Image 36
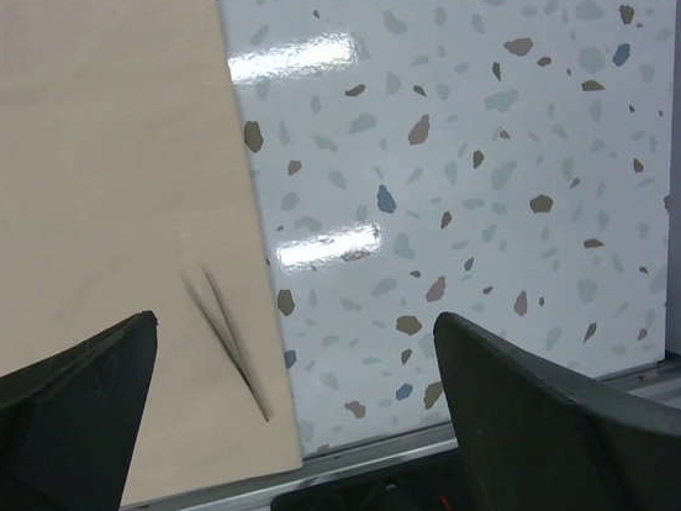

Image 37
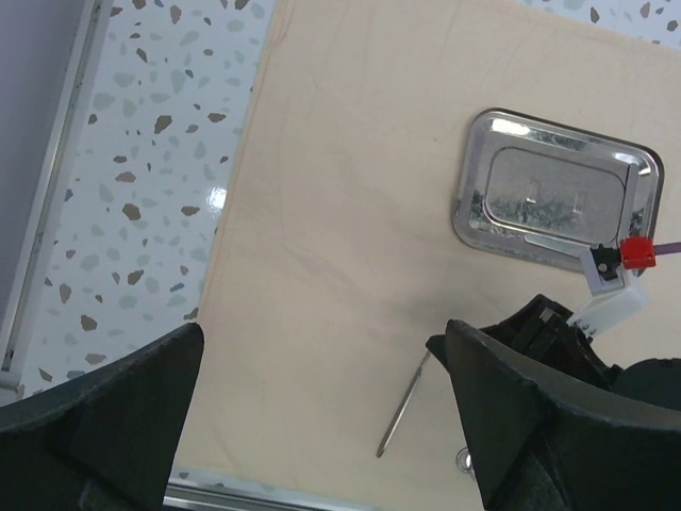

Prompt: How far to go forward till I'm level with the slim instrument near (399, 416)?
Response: Approximately 9.6 centimeters.

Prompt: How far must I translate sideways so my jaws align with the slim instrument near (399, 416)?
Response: Something like 6.7 centimeters to the right.

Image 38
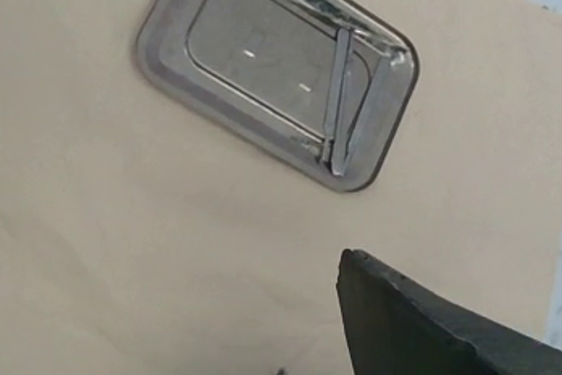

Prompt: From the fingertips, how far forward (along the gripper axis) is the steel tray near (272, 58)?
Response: 35.6 centimeters ahead.

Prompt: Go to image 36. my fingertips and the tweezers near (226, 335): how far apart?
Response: My estimate: 21.3 centimeters.

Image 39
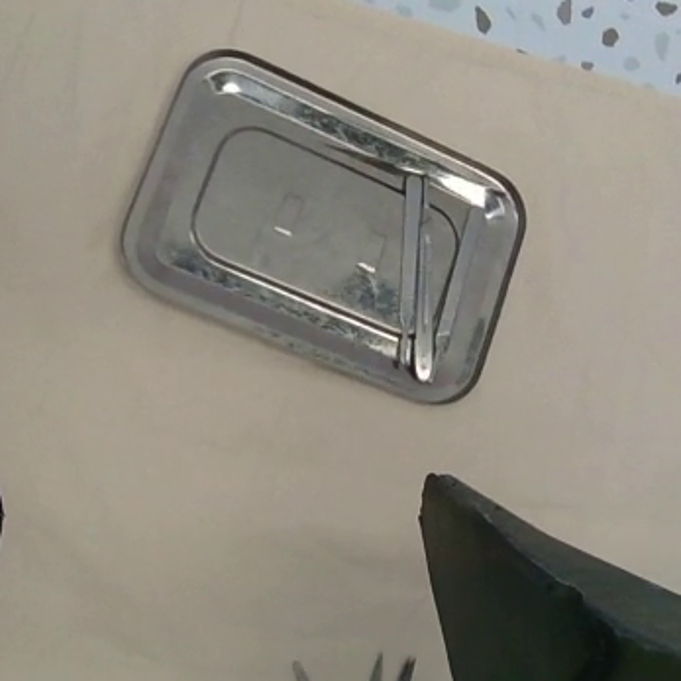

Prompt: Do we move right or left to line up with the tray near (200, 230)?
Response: It's left for the tray near (200, 230).

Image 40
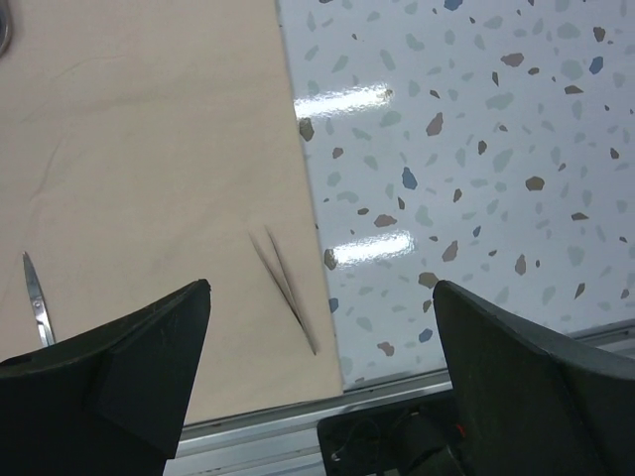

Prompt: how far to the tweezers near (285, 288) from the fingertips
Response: My estimate: 22.0 centimeters.

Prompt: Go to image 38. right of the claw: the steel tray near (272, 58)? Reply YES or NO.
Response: YES.

